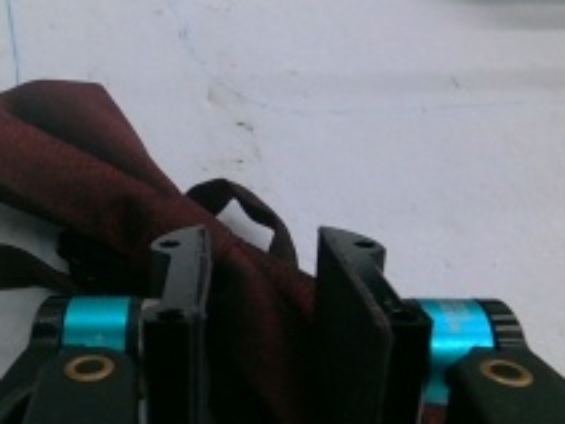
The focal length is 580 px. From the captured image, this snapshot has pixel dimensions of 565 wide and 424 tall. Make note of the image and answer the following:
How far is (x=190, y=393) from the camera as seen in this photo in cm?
7.2

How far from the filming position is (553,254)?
169mm

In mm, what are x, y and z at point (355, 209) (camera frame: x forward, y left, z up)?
(159, -19, 0)

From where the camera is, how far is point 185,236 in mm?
92

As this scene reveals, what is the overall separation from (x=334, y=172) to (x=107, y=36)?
81 mm

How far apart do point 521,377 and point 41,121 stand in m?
0.097

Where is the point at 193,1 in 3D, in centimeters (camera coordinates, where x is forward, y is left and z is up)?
(20.0, 3.1, 7.2)

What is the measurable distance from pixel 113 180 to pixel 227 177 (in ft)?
0.171

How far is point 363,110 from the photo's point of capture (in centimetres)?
18.7

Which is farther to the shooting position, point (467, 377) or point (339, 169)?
point (339, 169)

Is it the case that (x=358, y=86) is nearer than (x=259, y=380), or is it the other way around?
(x=259, y=380)

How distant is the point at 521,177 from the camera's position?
0.187 metres

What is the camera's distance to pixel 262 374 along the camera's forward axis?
0.305 feet

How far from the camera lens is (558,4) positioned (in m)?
0.271

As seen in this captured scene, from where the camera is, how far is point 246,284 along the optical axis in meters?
0.098

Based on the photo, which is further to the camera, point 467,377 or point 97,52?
point 97,52

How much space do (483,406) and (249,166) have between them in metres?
0.103
